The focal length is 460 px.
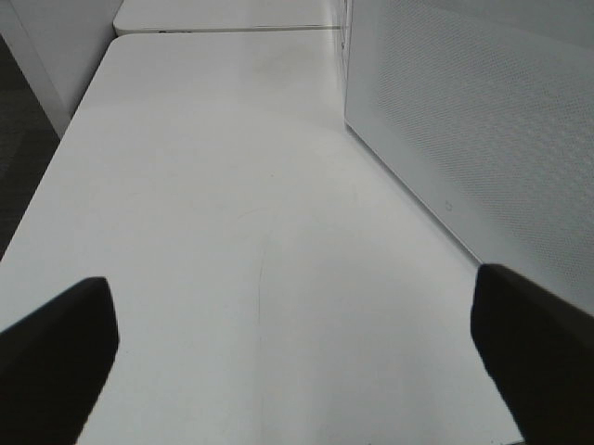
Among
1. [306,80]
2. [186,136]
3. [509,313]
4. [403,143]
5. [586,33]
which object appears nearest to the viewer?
[509,313]

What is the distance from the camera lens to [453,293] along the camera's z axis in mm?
402

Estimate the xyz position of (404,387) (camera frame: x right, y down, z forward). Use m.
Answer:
(0.083, 0.141, 0.351)

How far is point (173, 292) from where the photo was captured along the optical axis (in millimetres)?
414

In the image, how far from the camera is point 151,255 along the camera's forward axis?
442 millimetres

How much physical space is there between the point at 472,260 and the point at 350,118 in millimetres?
215

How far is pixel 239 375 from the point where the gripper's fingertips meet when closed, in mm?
266

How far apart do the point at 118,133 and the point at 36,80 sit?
111 mm

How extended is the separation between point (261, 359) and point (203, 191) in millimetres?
201

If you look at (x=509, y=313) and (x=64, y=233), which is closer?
(x=509, y=313)

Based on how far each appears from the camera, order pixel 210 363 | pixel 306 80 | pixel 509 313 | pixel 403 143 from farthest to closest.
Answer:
pixel 306 80, pixel 403 143, pixel 210 363, pixel 509 313

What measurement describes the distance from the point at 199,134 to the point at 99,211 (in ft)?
0.489

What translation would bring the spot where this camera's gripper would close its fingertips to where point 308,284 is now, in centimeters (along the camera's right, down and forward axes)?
(1.2, 4.2, 29.3)

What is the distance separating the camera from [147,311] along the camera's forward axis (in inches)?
15.83

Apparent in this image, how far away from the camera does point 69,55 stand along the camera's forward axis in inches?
23.83

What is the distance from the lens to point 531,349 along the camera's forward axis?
97 mm

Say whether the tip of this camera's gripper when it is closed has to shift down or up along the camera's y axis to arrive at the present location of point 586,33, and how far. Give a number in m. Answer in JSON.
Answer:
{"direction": "up", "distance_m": 0.123}

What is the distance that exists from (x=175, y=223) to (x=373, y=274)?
204 mm

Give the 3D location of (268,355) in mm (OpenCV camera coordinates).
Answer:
(-21, 124, 371)

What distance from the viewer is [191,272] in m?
0.428

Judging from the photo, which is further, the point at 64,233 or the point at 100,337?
the point at 64,233

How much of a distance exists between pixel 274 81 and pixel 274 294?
13.14 inches

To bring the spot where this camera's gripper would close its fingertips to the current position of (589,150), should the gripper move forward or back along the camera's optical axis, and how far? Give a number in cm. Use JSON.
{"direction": "forward", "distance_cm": 15.2}

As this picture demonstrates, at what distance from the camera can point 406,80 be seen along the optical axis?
0.411m

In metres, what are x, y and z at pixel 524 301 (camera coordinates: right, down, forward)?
(0.049, 0.021, 0.098)

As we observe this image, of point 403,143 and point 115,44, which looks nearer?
point 403,143

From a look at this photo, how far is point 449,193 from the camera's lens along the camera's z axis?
0.417m
